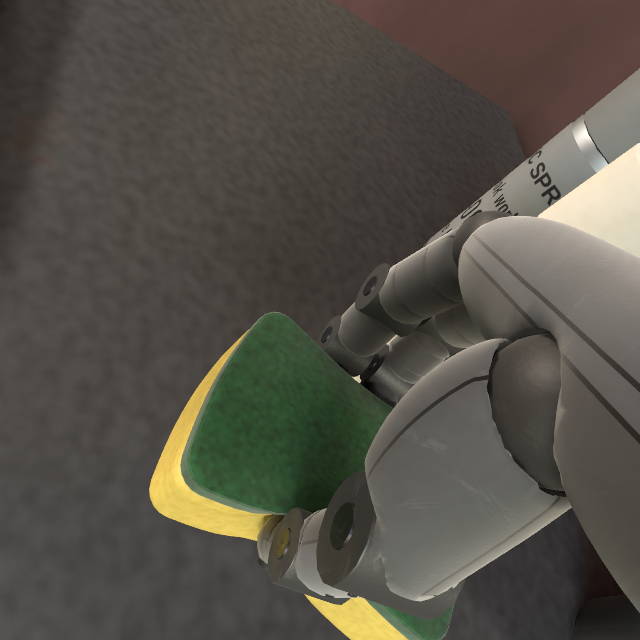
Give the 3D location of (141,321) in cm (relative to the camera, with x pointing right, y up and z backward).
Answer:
(-9.1, -0.1, -28.4)

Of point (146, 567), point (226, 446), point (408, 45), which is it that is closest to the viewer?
point (226, 446)

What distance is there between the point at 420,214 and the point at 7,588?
394 millimetres

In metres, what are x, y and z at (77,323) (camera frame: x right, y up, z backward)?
(-0.115, -0.002, -0.265)

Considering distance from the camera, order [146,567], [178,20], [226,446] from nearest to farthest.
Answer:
[226,446]
[146,567]
[178,20]

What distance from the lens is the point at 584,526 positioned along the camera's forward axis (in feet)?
0.232

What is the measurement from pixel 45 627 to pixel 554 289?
21.4 centimetres

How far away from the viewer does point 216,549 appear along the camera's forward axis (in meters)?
0.251

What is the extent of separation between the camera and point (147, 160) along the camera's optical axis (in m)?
0.338

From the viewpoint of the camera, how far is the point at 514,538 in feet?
0.295

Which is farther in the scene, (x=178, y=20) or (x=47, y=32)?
(x=178, y=20)

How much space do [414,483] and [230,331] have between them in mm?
232

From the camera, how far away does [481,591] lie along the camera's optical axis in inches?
12.81

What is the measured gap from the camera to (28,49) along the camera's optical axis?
327 millimetres

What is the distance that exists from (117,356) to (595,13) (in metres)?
0.703

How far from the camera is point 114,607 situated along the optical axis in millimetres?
219

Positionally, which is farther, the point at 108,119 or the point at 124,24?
the point at 124,24

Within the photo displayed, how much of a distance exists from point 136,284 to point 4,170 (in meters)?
0.085

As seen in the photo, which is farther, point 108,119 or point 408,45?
point 408,45

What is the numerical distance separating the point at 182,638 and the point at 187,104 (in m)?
0.319

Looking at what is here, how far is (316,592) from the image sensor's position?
13.0 centimetres

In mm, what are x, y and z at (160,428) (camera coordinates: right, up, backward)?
(-75, -51, -263)

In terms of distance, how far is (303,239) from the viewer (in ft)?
1.258
